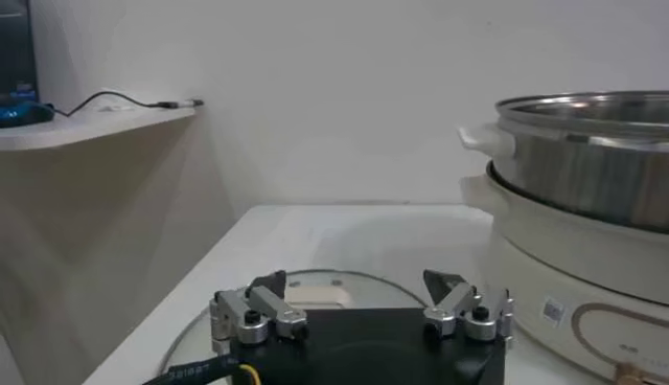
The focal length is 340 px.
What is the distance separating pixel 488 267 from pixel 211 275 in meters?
0.36

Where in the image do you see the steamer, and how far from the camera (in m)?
[585, 168], 0.246 m

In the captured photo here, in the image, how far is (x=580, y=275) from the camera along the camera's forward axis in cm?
27.0

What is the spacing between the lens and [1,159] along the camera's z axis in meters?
0.76

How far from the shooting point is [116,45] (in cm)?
65.8

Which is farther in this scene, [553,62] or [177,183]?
[177,183]

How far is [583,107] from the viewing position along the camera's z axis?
16.20 inches

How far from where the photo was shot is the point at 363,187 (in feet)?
2.27

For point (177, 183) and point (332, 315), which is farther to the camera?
point (177, 183)

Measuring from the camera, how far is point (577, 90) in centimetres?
58.2

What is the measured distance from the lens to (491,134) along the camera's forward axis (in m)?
0.32

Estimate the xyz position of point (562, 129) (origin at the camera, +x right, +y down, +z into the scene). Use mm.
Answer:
(169, -50, 256)

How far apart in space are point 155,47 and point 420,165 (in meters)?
0.56

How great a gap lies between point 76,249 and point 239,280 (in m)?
0.61

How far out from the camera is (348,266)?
483 millimetres

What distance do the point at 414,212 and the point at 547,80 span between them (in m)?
0.32

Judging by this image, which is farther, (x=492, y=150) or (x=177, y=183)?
(x=177, y=183)

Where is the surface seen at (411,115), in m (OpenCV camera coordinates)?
(0.136, -0.148, 0.633)
